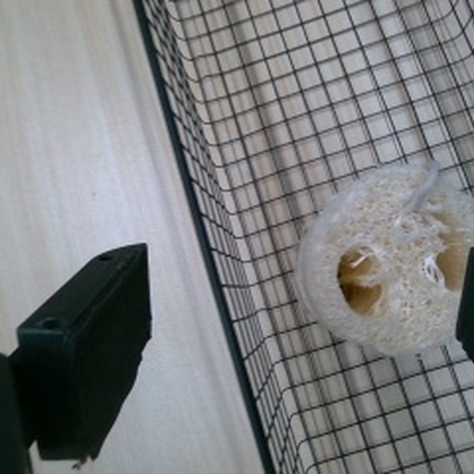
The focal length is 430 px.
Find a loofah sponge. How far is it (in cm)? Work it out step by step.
Location: (392, 261)
Edges: (351, 340), (437, 169)
Size in pixels = √((437 - 351)² + (340 - 169)²) = 191 px
Actual size ≈ 6.1 cm
Distance from the camera = focal length · actual size / size in pixels = 430 · 6.1 / 191 = 13.7 cm
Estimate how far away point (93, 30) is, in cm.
25.2
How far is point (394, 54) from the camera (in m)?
0.230
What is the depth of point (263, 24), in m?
0.240
